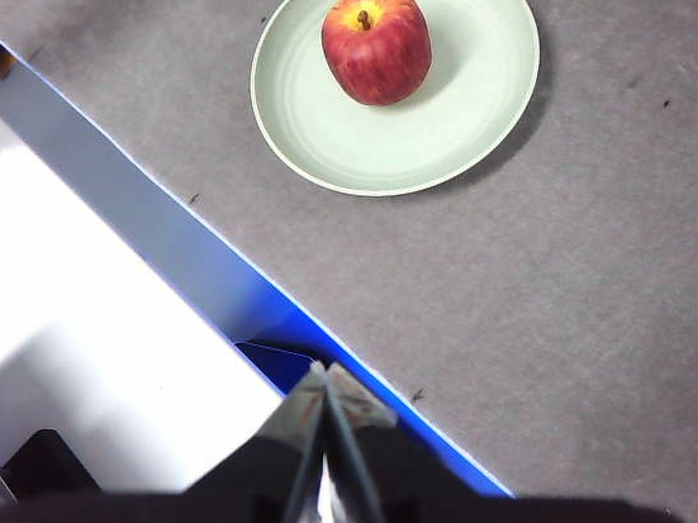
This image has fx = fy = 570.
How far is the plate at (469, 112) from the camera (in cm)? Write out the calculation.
True size ~ 20.1 cm
Edges: (250, 84), (535, 84)
Size in pixels = 535 - 250 = 285 px
Distance = focal length * true size / size in pixels = 570 * 20.1 / 285 = 40.2 cm
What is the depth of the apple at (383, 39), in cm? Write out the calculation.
True size ~ 6.7 cm
Edges: (332, 74), (422, 14)
Size in pixels = sqrt((422 - 332)**2 + (74 - 14)**2) = 108 px
Distance = focal length * true size / size in pixels = 570 * 6.7 / 108 = 35.4 cm
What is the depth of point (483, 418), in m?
0.346
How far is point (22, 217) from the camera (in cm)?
46.1
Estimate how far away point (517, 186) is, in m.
0.381
